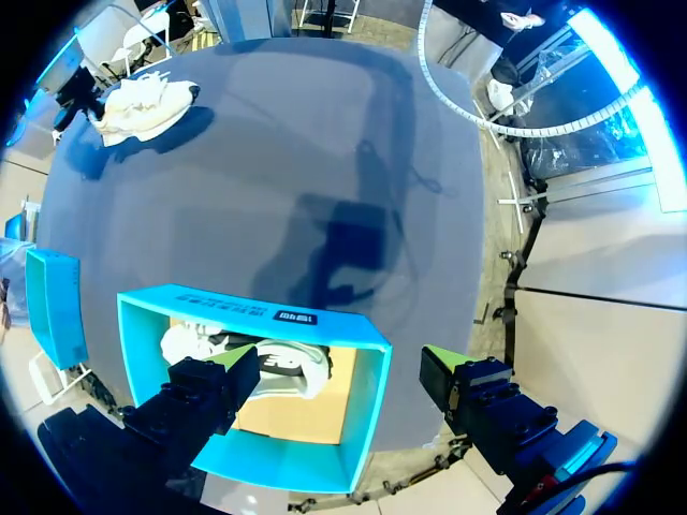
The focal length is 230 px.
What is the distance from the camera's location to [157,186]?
32.9cm

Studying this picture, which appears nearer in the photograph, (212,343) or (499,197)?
(212,343)

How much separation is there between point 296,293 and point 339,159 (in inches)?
9.48

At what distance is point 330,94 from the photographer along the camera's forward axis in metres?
0.36

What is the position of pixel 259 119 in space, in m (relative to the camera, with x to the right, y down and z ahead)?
(-0.157, -0.274, 0.351)

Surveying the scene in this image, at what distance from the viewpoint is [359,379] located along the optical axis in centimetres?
31.8

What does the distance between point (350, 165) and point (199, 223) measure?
0.29 m

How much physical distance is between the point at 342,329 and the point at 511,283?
152.0cm

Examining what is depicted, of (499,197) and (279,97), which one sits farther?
(499,197)

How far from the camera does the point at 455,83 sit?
0.40 meters

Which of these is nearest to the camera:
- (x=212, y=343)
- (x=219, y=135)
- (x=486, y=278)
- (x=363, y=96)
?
(x=212, y=343)

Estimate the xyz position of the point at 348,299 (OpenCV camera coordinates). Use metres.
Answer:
(0.011, 0.061, 0.370)

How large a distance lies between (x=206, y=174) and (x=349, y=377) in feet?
1.48

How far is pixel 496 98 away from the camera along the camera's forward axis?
111.2 centimetres

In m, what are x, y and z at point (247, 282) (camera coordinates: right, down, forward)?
(-0.155, 0.033, 0.352)

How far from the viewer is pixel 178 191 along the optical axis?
336mm

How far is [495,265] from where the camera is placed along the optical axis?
126.2 centimetres

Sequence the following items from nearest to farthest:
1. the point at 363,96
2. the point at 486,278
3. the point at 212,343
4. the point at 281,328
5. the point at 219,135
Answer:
the point at 281,328, the point at 212,343, the point at 219,135, the point at 363,96, the point at 486,278

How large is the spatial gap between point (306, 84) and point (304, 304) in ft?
1.44

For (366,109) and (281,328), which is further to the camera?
(366,109)

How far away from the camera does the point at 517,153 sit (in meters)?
1.31

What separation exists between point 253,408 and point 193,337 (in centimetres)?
18.9

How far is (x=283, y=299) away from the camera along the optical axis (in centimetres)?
35.9
